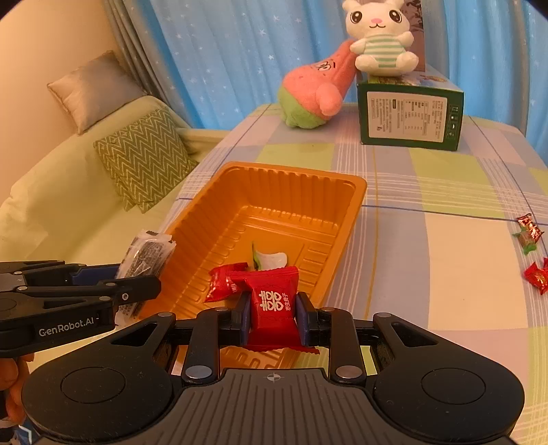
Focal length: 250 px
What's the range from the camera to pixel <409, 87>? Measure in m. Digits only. 0.340
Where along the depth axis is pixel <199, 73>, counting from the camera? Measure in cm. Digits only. 102.2
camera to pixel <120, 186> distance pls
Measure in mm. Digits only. 1045
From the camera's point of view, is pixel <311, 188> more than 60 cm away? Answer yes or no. No.
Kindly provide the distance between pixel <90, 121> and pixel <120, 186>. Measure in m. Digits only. 0.380
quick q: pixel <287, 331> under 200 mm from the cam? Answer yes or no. Yes.
